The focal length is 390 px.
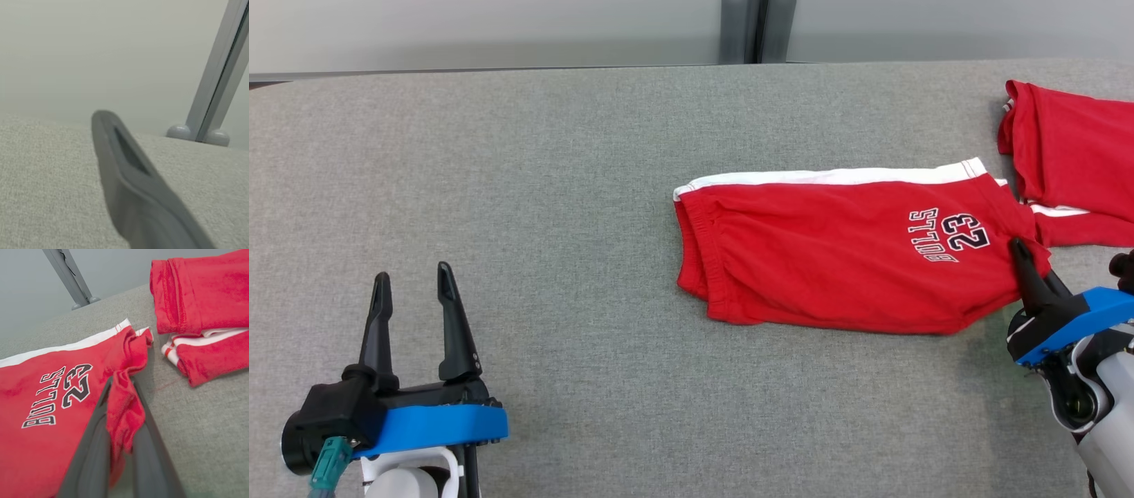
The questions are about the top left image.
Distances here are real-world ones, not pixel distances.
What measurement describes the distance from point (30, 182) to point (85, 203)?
0.045m

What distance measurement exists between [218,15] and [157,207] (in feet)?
2.031

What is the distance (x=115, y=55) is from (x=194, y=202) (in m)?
0.389

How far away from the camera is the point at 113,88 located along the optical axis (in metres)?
0.696

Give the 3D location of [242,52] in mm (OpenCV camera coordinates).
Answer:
(190, -120, 689)

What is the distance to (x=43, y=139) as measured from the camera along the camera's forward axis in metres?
0.361

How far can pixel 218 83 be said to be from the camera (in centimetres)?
72.1

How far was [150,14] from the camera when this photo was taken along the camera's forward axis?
636 millimetres

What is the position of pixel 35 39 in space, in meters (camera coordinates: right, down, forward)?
(-0.148, -0.144, 0.637)

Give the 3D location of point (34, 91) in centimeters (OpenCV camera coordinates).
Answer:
(-16.1, -6.0, 68.4)

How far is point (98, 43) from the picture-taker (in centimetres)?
65.1

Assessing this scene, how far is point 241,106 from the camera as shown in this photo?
74.2cm

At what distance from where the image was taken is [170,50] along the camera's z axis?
0.670 meters

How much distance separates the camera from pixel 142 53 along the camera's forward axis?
0.668m

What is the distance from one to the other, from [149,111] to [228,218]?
0.421 metres

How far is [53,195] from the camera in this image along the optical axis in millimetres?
288

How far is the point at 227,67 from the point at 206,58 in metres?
0.046
